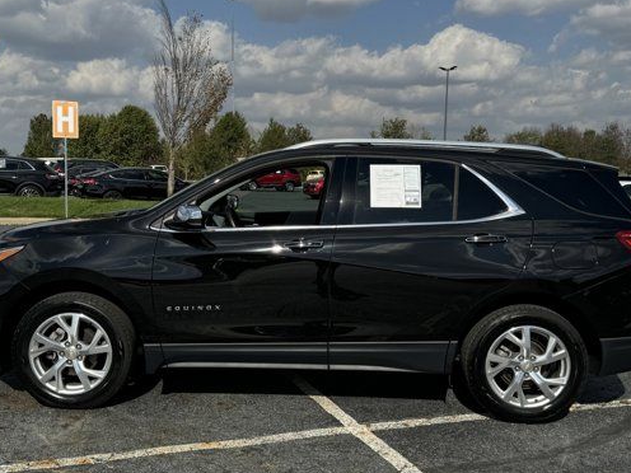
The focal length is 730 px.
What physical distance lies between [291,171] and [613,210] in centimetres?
210

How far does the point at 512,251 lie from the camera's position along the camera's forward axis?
15.0ft

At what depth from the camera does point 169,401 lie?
4849mm

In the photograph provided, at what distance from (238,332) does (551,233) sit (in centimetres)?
206

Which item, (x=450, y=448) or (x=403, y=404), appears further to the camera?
(x=403, y=404)

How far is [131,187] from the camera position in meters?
29.2

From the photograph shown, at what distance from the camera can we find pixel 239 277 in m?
4.49

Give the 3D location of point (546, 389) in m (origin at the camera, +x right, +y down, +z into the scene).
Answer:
(1.44, 0.95, 4.55)

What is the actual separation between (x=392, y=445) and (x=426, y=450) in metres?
0.20

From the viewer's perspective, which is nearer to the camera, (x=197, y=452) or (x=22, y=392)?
(x=197, y=452)

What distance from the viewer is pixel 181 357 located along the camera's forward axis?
14.9 ft

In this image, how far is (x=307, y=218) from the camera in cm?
466

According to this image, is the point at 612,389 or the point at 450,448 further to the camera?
the point at 612,389

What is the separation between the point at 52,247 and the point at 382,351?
2161 mm

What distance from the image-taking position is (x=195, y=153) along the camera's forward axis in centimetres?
3976

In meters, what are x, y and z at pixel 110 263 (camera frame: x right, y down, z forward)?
(-1.27, 0.17, 4.48)

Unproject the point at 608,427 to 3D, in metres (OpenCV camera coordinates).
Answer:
(1.83, 1.20, 4.57)

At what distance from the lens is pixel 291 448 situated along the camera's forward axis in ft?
13.4

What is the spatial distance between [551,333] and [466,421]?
30.1 inches

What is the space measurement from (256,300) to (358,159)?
112 centimetres

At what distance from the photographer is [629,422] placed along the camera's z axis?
4.68 meters
